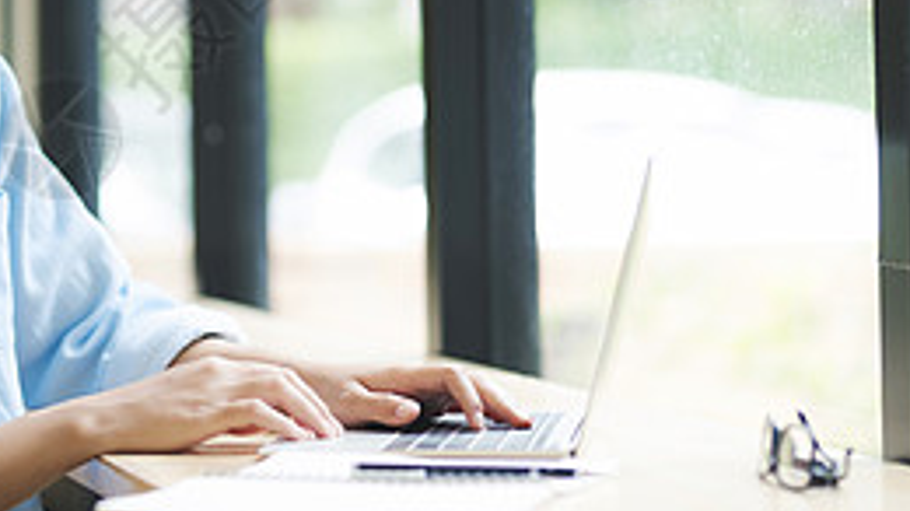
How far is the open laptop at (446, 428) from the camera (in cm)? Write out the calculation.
Edge pixels: (282, 452), (654, 160)
Physical size ≈ 39.5 cm
Apparent size = √((654 − 282)² + (452 − 160)²) = 473 px
Focal length ≈ 1980 px
Depth = focal length × physical size ÷ apparent size = 1980 × 39.5 ÷ 473 = 165.3 cm
